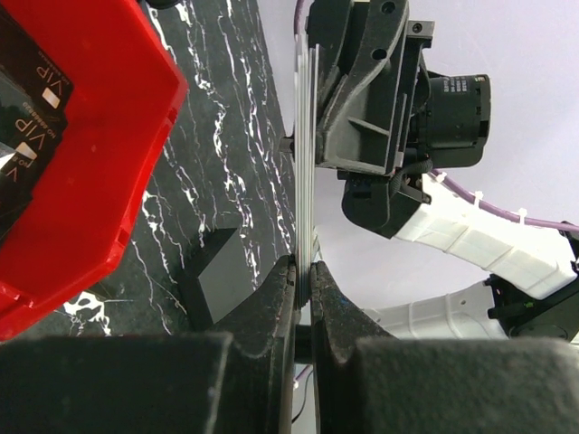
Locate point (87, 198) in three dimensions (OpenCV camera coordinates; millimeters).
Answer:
(-114, -10, 225)

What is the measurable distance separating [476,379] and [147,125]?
0.816 ft

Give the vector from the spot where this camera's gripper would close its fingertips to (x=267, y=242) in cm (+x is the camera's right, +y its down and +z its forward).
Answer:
(-3.8, 2.1, 45.6)

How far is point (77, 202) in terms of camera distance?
225mm

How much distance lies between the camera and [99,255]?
19.9cm

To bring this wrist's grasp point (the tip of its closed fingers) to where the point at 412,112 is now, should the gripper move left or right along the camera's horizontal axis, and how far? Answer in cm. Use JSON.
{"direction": "right", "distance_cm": 9.0}

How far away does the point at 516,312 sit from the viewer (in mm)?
419

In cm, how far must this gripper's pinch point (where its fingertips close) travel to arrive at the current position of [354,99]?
10.2

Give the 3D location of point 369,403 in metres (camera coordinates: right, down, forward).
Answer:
(0.007, 0.015, 0.031)

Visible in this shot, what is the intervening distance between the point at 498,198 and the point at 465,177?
0.074 metres

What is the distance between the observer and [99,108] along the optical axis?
271 millimetres

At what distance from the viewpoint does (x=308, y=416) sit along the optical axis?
2.284 ft

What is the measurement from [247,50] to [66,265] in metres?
0.451

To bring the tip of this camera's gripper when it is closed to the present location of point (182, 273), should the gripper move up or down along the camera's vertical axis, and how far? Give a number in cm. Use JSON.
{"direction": "down", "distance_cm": 3.6}

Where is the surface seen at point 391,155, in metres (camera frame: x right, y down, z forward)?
(0.061, -0.036, 0.230)

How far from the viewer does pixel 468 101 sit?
11.20 inches

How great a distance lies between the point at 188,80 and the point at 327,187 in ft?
1.355

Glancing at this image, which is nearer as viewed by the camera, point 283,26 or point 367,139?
point 367,139

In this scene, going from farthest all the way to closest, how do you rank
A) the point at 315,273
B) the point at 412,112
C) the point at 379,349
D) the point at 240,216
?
the point at 240,216
the point at 412,112
the point at 315,273
the point at 379,349

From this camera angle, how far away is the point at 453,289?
848mm

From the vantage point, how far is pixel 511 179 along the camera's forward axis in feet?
2.171

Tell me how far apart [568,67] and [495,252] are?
1.210 feet

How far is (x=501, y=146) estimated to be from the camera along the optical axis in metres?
0.635

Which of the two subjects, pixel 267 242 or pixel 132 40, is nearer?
pixel 132 40

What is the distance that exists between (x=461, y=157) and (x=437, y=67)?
0.351m

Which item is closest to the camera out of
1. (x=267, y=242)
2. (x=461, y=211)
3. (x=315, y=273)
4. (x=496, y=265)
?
(x=315, y=273)

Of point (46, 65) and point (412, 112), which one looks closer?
point (46, 65)
